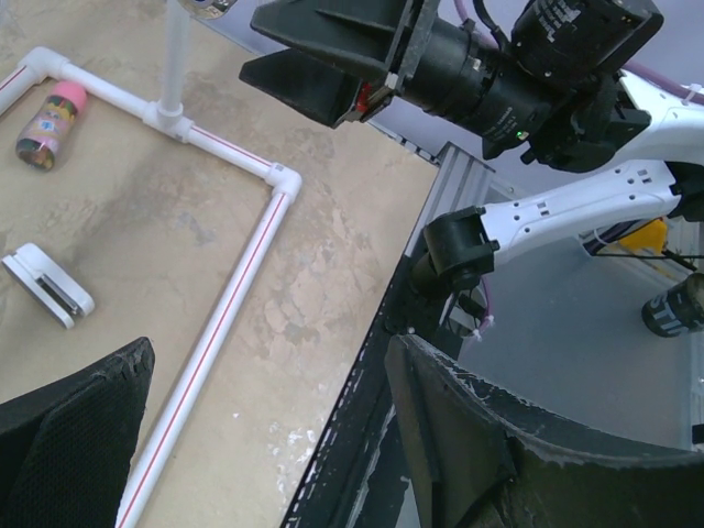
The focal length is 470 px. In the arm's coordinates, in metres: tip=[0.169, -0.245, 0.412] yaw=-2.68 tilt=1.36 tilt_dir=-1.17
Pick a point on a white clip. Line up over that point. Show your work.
White clip: at (55, 290)
Spot straight below the gripper: (189, 480)
Gap right in the picture ≈ -0.165 m
Gap up in the picture ≈ 0.178 m
Picture right, in the arm's axes = (cos(yaw), sin(yaw)) = (cos(-2.68), sin(-2.68)) = (-0.895, -0.445)
Picture up, in the arm's axes = (-sin(yaw), cos(yaw)) = (0.445, -0.895)
Move = gap right × picture right + gap up × picture up = -0.165 × (-0.895, -0.445) + 0.178 × (0.445, -0.895) = (0.227, -0.086) m
New position = tip + move = (0.169, -0.245) + (0.227, -0.086) = (0.396, -0.331) m
Length of the move = √(0.227² + (-0.086)²) = 0.243 m
Lined up before the move (within 0.02 m)? 0.243 ≥ 0.02, so no
